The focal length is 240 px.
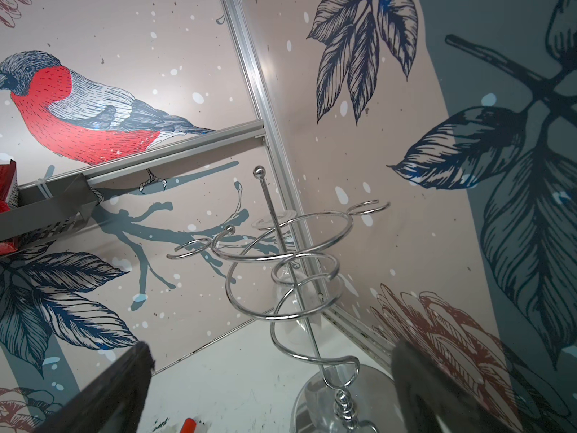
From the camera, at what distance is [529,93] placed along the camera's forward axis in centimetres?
17.8

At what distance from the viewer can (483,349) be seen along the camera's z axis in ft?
0.971

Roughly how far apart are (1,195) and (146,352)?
0.501 m

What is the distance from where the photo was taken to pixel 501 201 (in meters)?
0.219

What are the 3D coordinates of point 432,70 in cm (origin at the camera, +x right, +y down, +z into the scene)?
(12.8, -12.2, 22.6)

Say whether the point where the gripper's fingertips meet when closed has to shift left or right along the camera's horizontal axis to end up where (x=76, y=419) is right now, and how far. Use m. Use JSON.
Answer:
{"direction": "left", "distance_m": 0.047}

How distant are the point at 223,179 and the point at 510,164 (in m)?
0.512

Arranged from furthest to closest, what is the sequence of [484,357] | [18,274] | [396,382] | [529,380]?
1. [18,274]
2. [484,357]
3. [529,380]
4. [396,382]

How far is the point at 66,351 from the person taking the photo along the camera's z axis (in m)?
0.480

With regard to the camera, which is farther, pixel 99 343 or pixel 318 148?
pixel 99 343

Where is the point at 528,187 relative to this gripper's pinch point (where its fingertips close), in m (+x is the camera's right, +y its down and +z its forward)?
(0.189, -0.071, 0.104)

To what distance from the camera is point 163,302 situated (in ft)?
1.806

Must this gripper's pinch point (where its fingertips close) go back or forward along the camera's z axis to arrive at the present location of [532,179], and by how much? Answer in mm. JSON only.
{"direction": "forward", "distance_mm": 100}

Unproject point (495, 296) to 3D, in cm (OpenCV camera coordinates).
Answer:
(20.4, 7.4, 25.7)

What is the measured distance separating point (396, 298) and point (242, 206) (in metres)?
0.384

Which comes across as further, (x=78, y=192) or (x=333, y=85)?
(x=78, y=192)

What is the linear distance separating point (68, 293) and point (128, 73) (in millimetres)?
457

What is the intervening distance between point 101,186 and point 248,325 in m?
0.435

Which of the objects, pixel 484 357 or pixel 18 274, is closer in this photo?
pixel 484 357

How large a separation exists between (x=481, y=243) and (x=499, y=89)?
0.423ft

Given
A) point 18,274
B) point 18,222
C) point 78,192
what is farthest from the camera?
point 18,274

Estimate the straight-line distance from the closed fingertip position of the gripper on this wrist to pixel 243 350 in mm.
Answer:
454

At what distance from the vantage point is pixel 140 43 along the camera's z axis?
0.505m

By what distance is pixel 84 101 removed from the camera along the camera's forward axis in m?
0.474

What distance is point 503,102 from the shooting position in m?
0.192

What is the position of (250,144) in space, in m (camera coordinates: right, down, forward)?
(-0.097, -0.170, 0.604)

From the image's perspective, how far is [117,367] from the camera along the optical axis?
0.244 feet
